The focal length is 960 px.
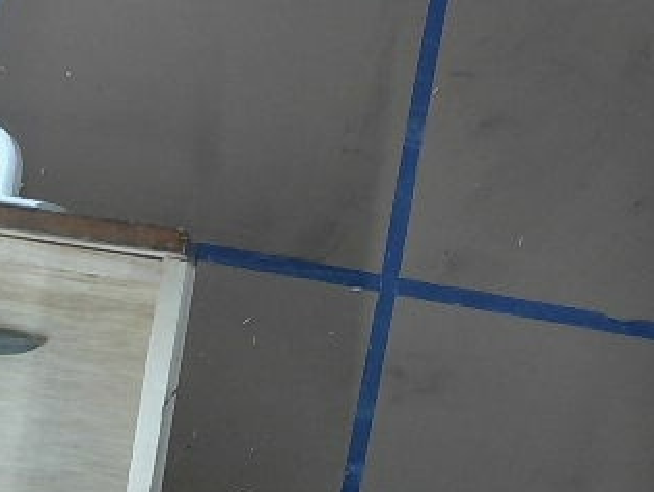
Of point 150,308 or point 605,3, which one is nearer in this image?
point 150,308

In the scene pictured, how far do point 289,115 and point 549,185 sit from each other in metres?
0.15

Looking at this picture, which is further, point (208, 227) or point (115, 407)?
point (208, 227)

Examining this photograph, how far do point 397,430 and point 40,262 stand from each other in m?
0.24

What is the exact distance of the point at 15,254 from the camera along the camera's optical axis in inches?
14.72

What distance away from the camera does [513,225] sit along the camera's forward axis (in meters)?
0.54

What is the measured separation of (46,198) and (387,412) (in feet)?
0.73

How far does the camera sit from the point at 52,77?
520 mm

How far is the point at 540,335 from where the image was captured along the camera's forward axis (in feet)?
1.77

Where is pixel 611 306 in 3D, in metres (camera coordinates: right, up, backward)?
(0.153, -0.033, -0.542)

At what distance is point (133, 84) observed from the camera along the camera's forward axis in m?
0.52

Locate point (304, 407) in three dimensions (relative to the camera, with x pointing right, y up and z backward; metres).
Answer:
(-0.013, -0.089, -0.532)

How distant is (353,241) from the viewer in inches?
20.96

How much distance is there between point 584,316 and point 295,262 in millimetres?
159

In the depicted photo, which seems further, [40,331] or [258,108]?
[258,108]

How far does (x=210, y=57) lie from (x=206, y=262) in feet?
0.37

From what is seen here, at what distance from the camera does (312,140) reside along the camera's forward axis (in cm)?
53.0

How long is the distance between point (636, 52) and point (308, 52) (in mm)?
177

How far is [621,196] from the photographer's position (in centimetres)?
54.1

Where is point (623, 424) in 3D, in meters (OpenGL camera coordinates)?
(0.161, -0.097, -0.544)

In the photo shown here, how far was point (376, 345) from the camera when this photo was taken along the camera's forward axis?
0.53m
